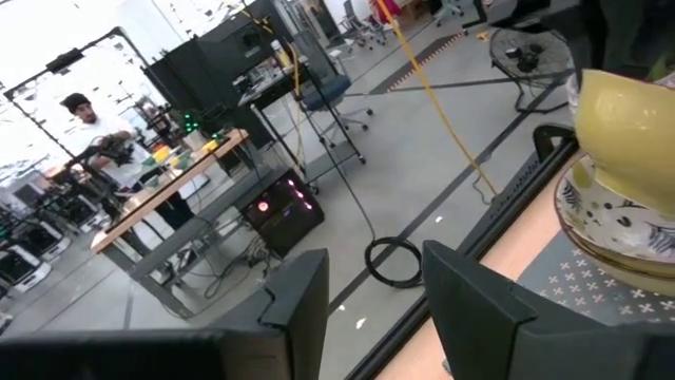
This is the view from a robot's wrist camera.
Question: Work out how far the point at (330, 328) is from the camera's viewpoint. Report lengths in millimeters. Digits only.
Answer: 1684

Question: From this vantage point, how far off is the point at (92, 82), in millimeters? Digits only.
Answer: 2711

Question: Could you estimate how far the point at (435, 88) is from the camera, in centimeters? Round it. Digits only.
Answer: 336

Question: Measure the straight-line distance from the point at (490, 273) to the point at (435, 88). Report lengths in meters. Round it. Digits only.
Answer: 3.56

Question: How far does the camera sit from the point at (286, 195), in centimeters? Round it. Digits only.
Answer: 239

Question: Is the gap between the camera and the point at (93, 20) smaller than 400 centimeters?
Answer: yes

